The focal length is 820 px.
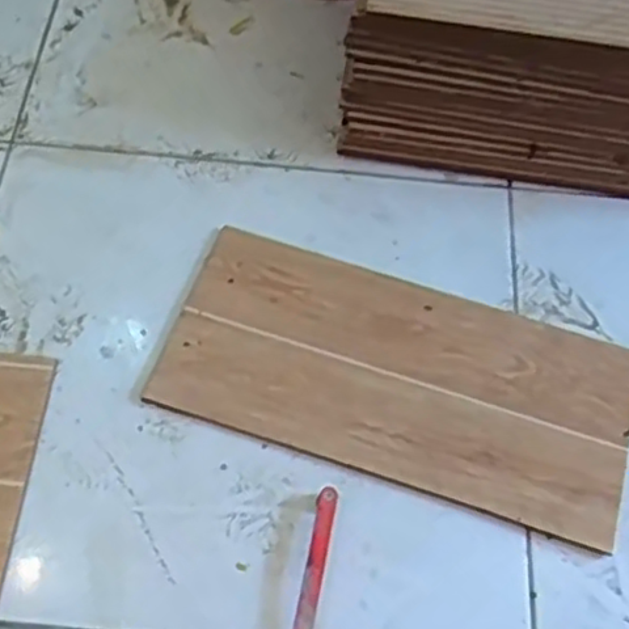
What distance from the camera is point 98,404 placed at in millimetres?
679

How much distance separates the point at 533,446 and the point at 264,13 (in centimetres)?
56.8

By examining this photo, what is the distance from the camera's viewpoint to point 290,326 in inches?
28.50

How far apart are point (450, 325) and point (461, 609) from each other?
24.5 cm

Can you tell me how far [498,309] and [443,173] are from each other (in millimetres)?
165

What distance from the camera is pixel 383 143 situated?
2.651ft

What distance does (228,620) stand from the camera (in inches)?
23.45

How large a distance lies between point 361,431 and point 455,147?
1.009ft

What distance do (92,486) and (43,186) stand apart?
1.028ft

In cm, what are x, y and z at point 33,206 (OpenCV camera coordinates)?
(-26.7, -10.2, 78.3)

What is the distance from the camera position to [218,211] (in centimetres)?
78.9

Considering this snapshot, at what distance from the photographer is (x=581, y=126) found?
0.756 meters

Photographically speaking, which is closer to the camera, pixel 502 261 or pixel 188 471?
pixel 188 471

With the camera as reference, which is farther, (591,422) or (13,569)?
(591,422)

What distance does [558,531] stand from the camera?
2.098 feet

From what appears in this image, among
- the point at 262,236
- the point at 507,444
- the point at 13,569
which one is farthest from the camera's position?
the point at 262,236

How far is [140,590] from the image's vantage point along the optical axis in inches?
23.80

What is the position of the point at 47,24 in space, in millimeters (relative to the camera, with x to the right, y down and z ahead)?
(-292, -317, 910)

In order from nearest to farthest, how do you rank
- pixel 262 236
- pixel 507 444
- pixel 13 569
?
1. pixel 13 569
2. pixel 507 444
3. pixel 262 236

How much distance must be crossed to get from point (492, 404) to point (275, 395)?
0.599 ft

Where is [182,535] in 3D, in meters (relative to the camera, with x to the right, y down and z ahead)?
(-0.102, 0.172, 0.630)

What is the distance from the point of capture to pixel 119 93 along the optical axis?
860 mm

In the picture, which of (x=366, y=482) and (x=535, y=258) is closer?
(x=366, y=482)
